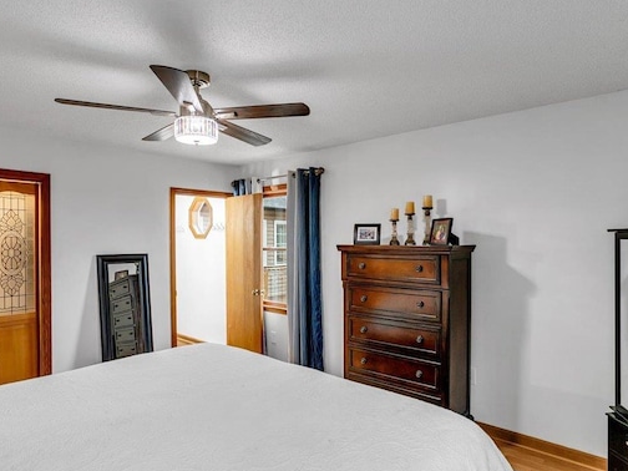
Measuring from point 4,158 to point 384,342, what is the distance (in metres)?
3.45

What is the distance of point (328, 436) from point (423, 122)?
102 inches

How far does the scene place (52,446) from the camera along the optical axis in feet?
5.41

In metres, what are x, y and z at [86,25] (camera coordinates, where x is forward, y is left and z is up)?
(1.92, 0.98, 0.91)

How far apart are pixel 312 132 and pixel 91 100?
167cm

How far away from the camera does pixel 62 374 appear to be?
2557mm

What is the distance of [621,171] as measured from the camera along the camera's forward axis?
262cm

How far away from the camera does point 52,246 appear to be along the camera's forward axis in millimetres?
3976

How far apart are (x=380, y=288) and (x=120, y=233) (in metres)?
2.71

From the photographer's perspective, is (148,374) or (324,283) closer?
(148,374)

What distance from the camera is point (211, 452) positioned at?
155 cm

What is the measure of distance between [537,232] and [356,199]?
5.59ft

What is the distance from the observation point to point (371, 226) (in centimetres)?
389

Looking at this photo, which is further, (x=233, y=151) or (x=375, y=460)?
(x=233, y=151)

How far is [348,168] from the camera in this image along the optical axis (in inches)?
167

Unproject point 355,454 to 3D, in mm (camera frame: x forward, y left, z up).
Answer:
(1514, -151, -778)

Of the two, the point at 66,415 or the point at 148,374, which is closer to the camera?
the point at 66,415

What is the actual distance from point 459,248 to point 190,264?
426cm

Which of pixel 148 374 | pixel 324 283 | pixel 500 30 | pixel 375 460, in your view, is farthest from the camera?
pixel 324 283

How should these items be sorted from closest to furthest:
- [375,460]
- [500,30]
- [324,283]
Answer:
1. [375,460]
2. [500,30]
3. [324,283]

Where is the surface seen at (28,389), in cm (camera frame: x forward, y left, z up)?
(230, 146, -79)

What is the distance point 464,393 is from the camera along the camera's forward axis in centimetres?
317

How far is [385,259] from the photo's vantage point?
3280mm
